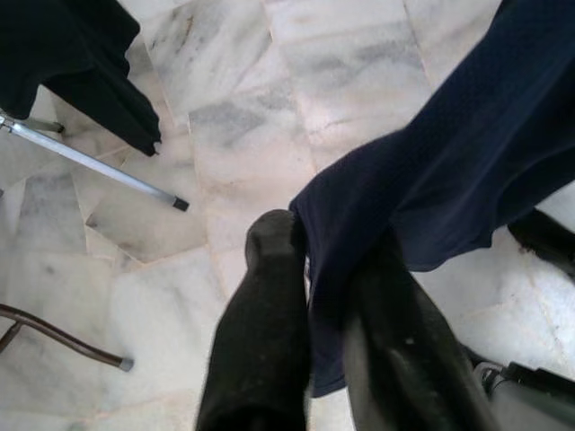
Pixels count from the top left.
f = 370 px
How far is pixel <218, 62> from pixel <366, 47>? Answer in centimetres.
35.8 centimetres.

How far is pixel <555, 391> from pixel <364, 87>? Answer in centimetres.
66.2 centimetres.

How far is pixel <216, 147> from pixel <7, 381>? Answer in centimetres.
74.8 centimetres.

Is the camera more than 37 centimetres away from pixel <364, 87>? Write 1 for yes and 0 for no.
1

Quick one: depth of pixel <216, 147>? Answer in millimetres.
858 millimetres.

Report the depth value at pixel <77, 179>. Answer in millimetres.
933 millimetres.

